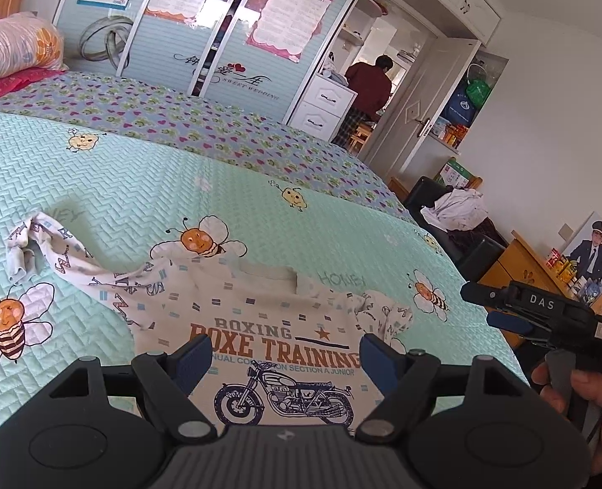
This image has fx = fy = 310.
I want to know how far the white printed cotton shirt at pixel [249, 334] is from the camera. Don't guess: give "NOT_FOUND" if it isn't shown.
The distance from the camera to the white printed cotton shirt at pixel [249, 334] is 39 cm.
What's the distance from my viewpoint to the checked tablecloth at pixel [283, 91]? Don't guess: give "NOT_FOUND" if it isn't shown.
NOT_FOUND
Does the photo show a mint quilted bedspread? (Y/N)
Y
